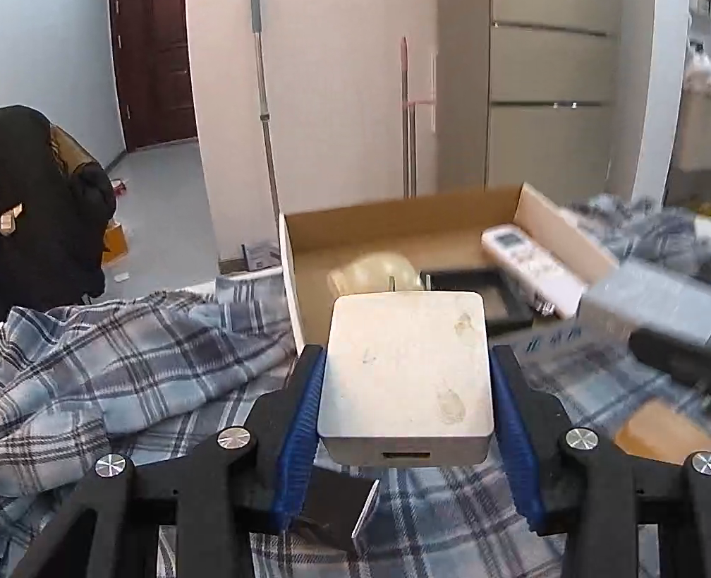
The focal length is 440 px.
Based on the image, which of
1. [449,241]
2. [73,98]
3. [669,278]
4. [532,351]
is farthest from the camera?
[73,98]

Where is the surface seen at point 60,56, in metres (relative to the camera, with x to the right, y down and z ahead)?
(-2.202, -1.556, 2.244)

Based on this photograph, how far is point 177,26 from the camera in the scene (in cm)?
320.5

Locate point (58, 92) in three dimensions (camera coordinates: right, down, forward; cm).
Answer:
(-215.0, -127.7, 228.4)

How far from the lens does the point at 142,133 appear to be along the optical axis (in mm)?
3698

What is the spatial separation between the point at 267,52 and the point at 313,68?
0.182 m

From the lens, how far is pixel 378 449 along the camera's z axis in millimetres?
109

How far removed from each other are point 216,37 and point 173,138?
9.338 ft

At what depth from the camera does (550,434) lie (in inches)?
3.11

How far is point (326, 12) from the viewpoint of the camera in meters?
1.332

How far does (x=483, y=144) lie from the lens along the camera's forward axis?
1.271 m

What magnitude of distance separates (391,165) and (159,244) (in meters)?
1.256

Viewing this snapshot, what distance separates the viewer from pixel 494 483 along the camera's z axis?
19.9cm

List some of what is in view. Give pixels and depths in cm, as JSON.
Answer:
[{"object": "white adapter", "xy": [406, 367], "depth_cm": 11.5}]

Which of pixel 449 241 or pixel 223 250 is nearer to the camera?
pixel 449 241

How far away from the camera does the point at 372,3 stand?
4.390 feet

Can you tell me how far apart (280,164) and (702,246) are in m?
1.512

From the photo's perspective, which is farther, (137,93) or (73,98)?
(137,93)
